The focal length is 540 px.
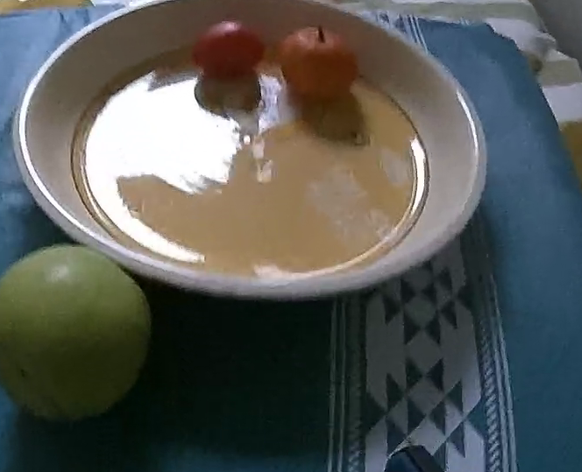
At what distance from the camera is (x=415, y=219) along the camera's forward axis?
0.721 ft

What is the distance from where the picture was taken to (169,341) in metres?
0.182

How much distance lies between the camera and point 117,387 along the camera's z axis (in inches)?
5.60

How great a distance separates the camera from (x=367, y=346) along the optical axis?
7.55 inches

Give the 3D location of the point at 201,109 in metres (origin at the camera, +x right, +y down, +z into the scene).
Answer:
(-0.041, -0.062, 0.254)

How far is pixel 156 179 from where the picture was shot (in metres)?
0.223

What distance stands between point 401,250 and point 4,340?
0.141 metres

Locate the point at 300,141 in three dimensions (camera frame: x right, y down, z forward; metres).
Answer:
(0.005, -0.043, 0.247)

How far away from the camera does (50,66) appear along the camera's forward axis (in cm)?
22.4

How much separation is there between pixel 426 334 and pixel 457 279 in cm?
3.1

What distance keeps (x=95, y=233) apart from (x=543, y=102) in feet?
0.882

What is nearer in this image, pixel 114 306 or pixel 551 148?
pixel 114 306

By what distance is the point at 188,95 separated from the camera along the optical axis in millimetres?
260

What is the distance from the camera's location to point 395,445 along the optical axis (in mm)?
170

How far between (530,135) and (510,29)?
20.50 inches

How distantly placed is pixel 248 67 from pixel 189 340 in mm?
149

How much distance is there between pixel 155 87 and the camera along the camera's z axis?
0.262 meters

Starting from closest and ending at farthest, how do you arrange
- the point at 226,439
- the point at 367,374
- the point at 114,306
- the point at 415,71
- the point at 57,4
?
the point at 114,306, the point at 226,439, the point at 367,374, the point at 415,71, the point at 57,4

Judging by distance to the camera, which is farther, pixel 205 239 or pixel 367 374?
pixel 205 239

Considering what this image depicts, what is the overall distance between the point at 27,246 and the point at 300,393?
122mm

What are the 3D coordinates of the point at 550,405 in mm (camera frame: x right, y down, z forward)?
(103, 59, 183)

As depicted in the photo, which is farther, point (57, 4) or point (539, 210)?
point (57, 4)

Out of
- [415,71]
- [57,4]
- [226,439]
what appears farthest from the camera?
[57,4]
